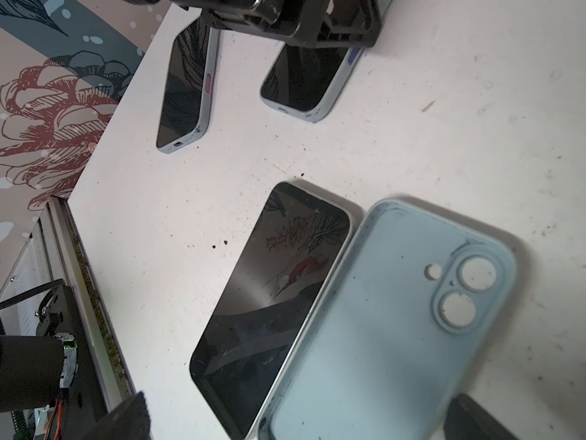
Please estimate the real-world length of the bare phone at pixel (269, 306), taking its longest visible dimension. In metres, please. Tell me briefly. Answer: around 0.146 m
